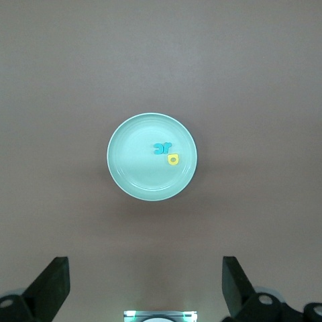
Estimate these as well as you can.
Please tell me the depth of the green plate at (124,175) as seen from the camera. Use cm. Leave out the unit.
59.8
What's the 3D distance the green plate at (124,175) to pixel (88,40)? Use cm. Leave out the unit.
30.2
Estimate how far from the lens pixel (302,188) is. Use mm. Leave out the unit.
608
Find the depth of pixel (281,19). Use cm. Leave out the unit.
53.4
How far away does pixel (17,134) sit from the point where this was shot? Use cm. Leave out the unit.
59.3
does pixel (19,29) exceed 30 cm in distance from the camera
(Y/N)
Y.
